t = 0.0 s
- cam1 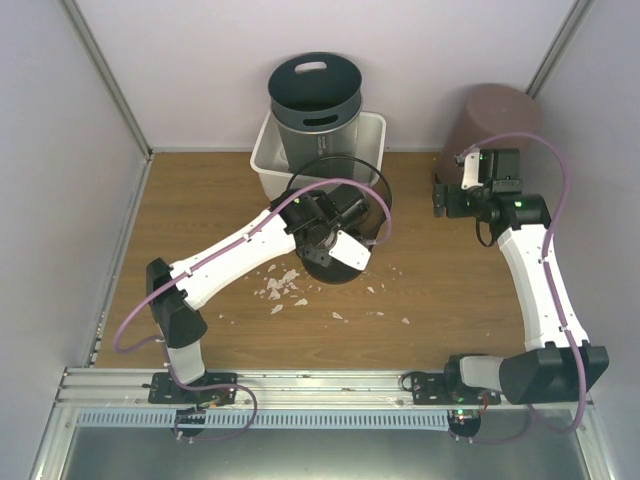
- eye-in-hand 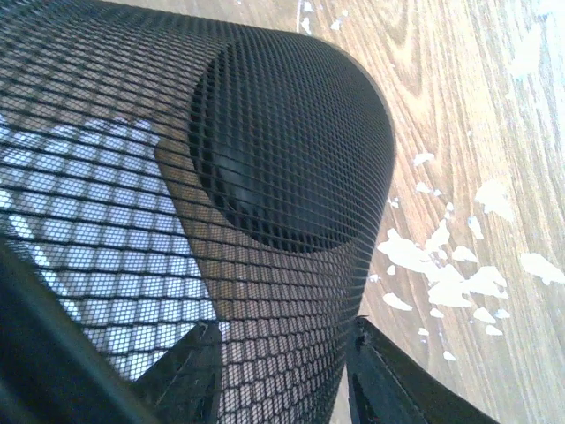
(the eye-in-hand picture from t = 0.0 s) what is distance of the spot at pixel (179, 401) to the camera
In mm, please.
62
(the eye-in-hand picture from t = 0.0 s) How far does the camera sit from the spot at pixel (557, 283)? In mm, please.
259
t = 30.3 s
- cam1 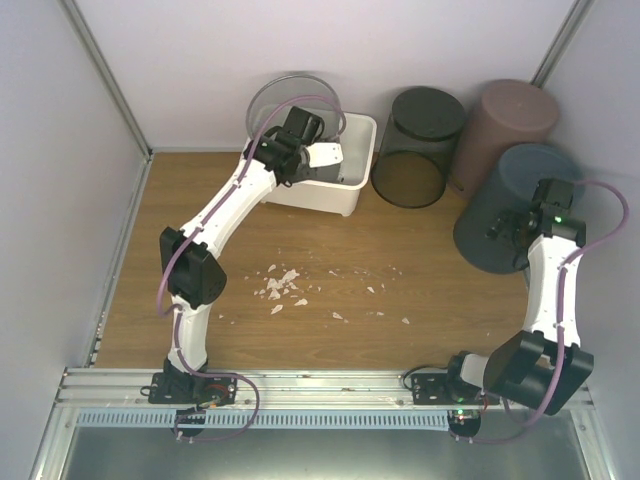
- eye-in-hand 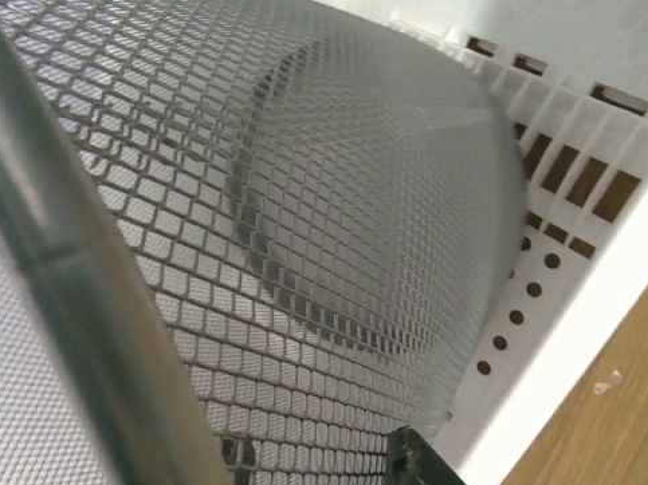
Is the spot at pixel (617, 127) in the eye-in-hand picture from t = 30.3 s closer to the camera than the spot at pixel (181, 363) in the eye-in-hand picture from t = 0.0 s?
No
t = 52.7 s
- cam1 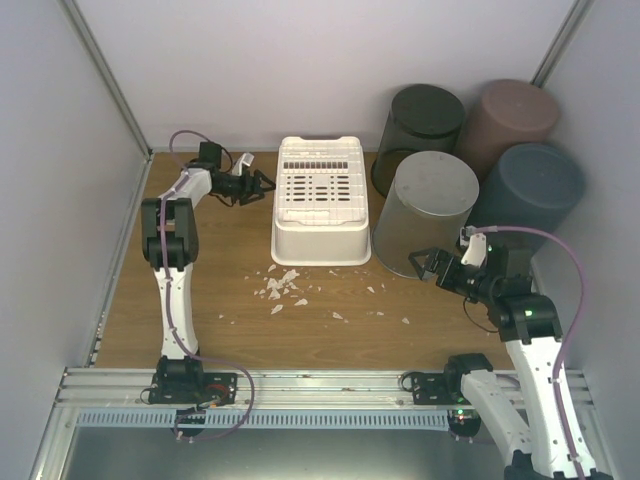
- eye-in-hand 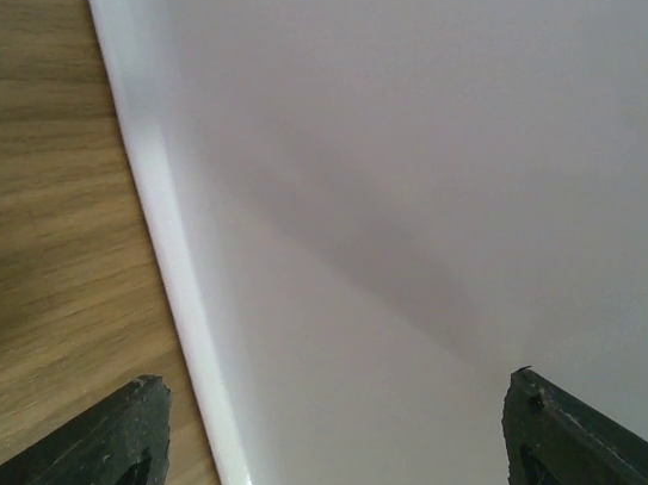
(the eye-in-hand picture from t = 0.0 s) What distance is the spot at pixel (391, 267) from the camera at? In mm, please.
314
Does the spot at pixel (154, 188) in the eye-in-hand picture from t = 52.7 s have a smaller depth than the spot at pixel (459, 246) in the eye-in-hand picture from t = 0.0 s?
Yes
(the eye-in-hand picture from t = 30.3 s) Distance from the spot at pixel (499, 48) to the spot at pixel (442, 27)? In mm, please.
38
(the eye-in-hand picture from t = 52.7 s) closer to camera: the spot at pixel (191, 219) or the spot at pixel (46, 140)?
spot at pixel (46, 140)
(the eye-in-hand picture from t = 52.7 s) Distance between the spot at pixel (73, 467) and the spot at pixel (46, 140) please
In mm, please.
75
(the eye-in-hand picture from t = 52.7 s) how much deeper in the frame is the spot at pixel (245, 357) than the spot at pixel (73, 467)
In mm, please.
84
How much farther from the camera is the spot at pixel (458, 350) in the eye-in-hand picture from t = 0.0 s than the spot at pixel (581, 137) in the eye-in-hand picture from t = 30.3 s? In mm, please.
42
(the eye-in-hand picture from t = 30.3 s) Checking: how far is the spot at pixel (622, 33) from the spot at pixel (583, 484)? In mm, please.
242
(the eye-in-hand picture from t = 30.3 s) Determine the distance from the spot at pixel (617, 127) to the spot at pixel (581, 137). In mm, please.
17
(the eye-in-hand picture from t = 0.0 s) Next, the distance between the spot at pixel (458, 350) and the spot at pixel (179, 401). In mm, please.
332
